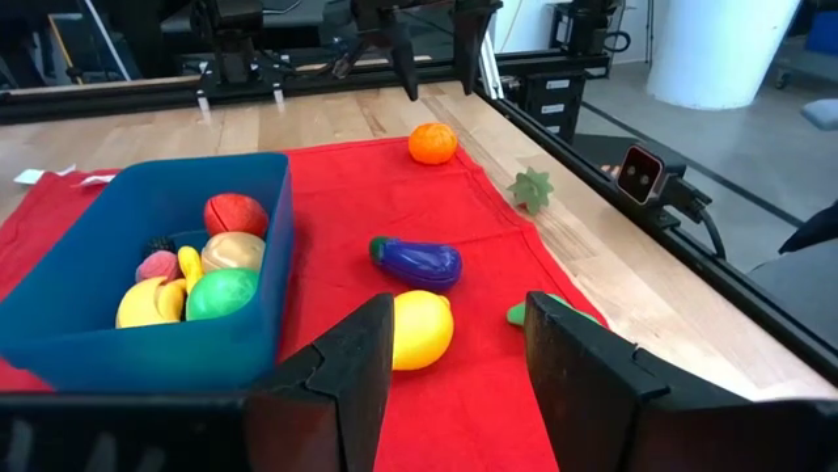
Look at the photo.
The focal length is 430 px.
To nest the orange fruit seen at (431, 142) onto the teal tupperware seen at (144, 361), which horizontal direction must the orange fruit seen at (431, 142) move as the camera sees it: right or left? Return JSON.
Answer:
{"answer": "left"}
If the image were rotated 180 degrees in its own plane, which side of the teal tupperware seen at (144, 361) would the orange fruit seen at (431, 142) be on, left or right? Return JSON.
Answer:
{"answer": "left"}
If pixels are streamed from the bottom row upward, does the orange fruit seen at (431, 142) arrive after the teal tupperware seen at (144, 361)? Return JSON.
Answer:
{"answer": "yes"}
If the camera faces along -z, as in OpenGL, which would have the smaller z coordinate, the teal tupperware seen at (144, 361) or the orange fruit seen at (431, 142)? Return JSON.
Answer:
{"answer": "the orange fruit"}
